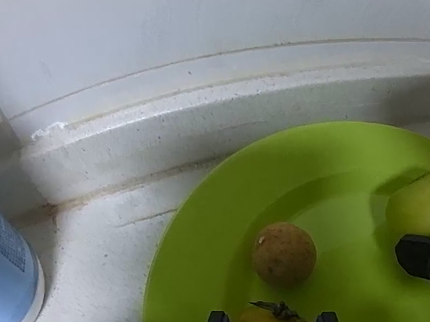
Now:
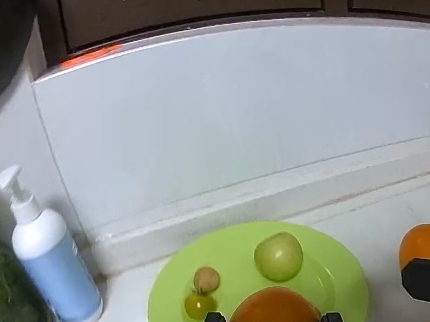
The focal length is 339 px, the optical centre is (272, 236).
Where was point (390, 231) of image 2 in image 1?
out of view
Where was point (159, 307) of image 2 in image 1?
out of view
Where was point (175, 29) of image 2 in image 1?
out of view
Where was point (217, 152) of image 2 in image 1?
out of view
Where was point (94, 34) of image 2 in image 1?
out of view
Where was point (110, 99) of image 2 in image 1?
out of view
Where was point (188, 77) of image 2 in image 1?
out of view
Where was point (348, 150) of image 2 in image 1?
out of view
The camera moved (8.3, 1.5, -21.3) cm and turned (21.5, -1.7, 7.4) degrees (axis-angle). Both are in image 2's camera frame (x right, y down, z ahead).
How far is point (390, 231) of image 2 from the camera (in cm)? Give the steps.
Match in image 1: out of view, so can't triangulate
Depth ≈ 41.6 cm
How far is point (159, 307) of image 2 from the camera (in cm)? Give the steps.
Match in image 1: out of view, so can't triangulate
Depth ≈ 31.7 cm
